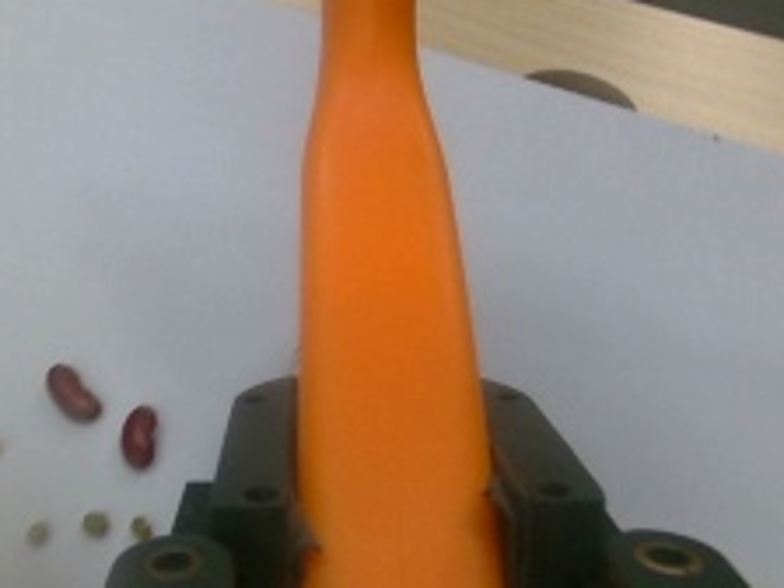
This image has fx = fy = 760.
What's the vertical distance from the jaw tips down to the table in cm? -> 6.0
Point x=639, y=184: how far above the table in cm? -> 0.0
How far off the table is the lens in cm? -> 15.9
